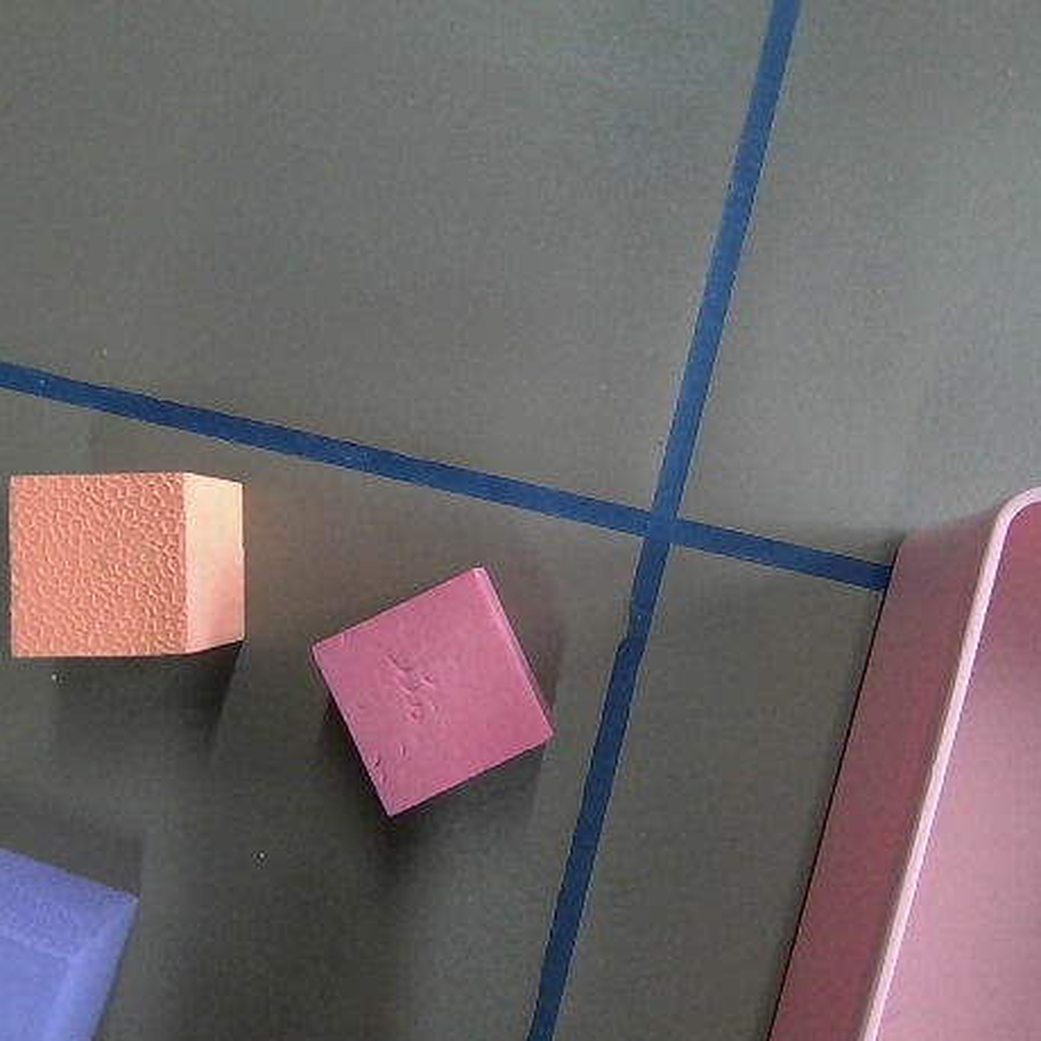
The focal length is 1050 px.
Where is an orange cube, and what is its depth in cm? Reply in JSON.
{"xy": [125, 560], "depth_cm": 34.3}
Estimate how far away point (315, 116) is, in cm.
40.1
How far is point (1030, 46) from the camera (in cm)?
39.0
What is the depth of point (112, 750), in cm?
40.4
